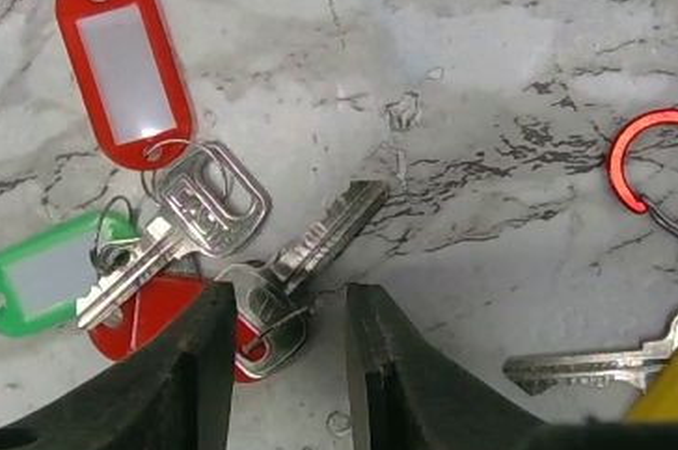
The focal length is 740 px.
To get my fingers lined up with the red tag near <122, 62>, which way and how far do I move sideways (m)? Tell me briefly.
Roughly 0.038 m left.
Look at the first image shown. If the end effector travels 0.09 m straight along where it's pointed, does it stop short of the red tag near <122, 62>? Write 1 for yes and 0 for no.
0
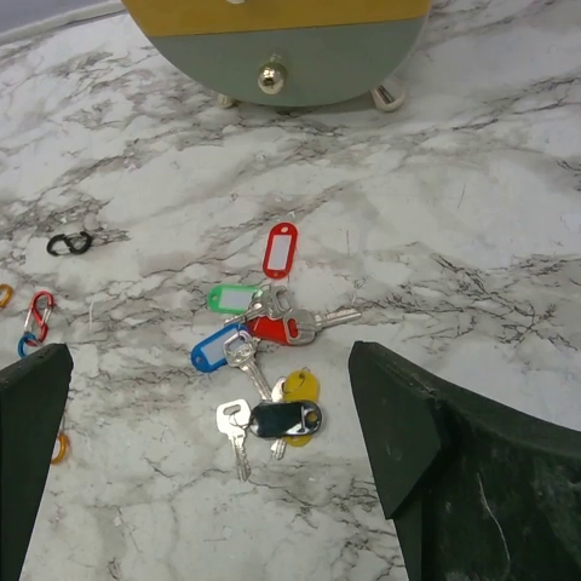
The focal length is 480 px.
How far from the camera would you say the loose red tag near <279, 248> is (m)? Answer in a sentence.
It's about 0.365 m away.
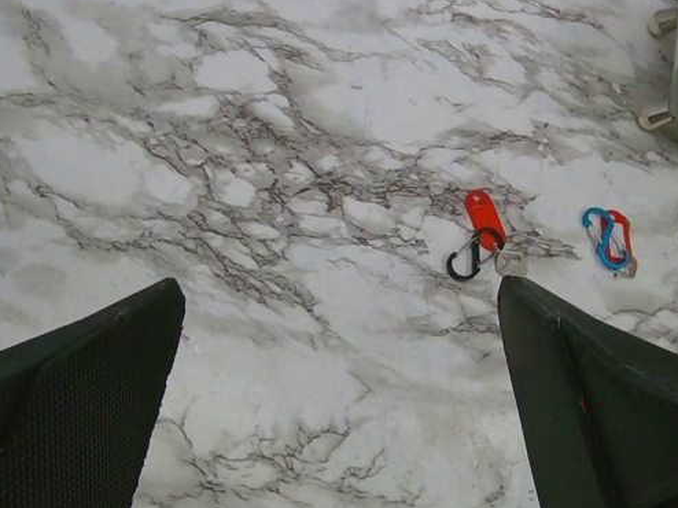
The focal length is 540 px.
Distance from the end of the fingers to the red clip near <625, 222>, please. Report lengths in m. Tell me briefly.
0.351 m away.
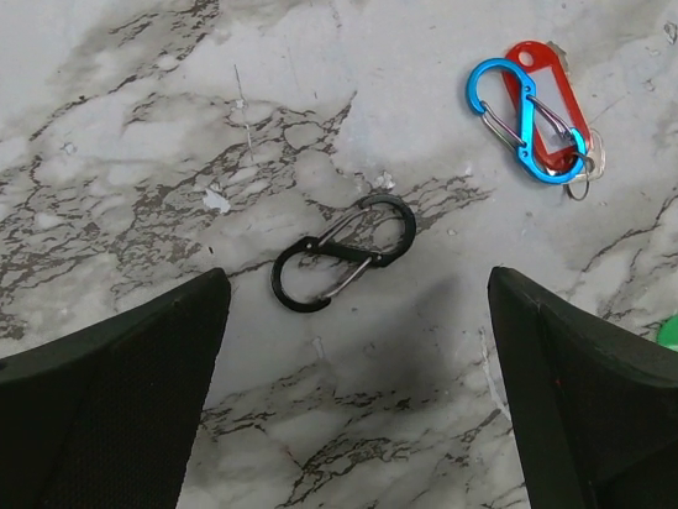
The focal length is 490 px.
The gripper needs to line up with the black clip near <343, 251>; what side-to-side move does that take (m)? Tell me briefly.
0.005 m left, more or less.
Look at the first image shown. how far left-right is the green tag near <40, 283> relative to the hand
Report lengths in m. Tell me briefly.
Looks like 0.062 m left.
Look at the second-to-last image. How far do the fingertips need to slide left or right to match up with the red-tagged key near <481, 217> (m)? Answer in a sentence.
It comes to 0.093 m right.
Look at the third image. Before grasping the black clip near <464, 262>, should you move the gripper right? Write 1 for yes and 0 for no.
1
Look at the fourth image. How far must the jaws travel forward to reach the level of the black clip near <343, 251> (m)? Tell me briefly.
0.012 m from the fingertips.
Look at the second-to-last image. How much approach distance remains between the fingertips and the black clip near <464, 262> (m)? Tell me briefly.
Something like 0.141 m.
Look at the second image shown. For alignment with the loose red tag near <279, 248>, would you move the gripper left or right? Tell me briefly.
The loose red tag near <279, 248>? right.
